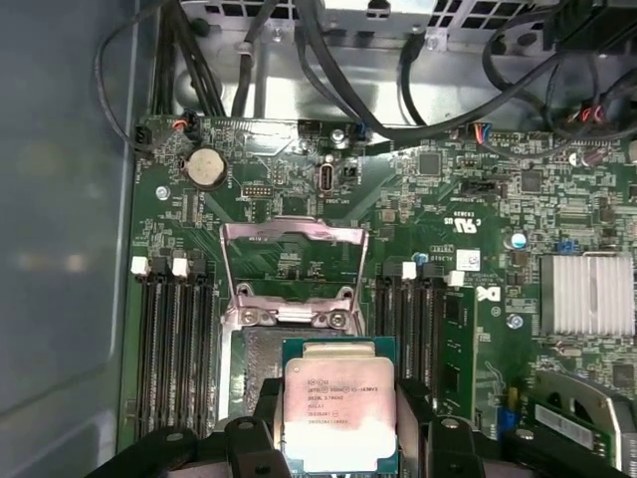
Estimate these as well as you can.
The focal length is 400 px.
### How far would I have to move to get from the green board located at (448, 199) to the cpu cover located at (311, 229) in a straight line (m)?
0.078

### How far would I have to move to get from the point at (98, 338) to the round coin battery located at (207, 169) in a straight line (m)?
0.100

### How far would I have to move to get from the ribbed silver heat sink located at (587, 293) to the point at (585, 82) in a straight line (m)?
0.127

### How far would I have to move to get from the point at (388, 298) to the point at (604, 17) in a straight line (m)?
0.152

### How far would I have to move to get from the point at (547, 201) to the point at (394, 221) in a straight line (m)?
0.088

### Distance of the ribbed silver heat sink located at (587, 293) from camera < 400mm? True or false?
true

